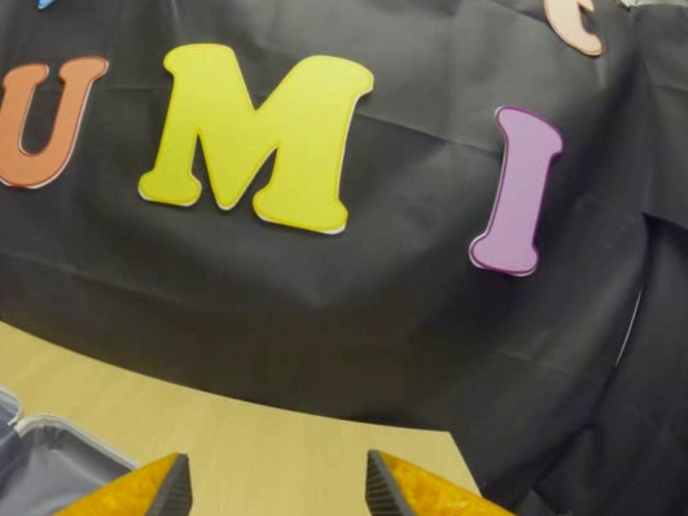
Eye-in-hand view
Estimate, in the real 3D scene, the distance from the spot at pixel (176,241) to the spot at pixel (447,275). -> 46.3 centimeters
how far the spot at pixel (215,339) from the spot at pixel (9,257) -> 50.1 centimeters
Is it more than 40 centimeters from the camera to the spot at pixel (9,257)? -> Yep
